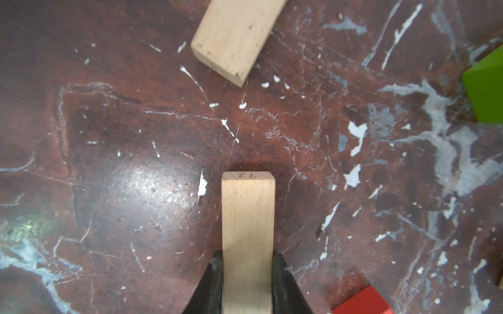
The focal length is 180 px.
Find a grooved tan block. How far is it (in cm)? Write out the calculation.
Position in the image: (236, 24)
Opposite edges: (205, 13), (263, 43)
Size in pixels = √((263 − 205)² + (43 − 13)²) = 65 px
Actual size ≈ 2.5 cm
Distance from the camera = focal length × actual size ÷ size in pixels = 180 × 2.5 ÷ 65 = 6.9 cm
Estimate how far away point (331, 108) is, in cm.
9.2
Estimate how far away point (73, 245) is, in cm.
9.6
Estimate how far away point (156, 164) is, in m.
0.092
